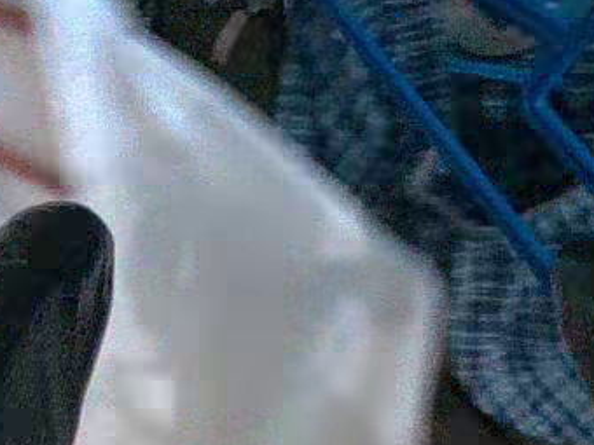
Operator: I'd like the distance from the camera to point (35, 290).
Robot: Approx. 74 mm.
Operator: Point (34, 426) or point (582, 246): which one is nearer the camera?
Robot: Point (34, 426).
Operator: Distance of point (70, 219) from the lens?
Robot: Approx. 91 mm.
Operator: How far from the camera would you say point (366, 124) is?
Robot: Approx. 526 mm.
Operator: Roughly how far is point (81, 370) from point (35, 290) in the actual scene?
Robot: Approx. 18 mm.
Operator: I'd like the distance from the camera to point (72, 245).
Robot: Approx. 85 mm.
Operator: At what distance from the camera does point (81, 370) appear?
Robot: Approx. 88 mm.
